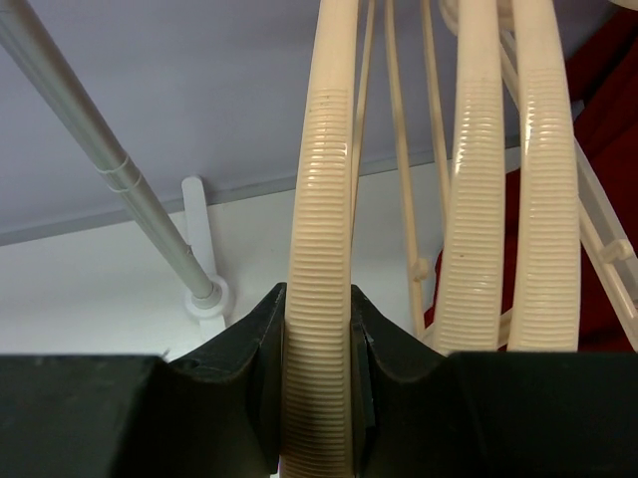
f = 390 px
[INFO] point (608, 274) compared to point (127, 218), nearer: point (608, 274)
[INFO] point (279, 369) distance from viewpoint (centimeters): 11
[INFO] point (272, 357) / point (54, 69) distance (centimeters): 18
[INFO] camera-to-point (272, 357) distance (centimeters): 10
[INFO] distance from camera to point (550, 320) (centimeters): 11
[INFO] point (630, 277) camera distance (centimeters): 19
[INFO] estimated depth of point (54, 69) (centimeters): 18
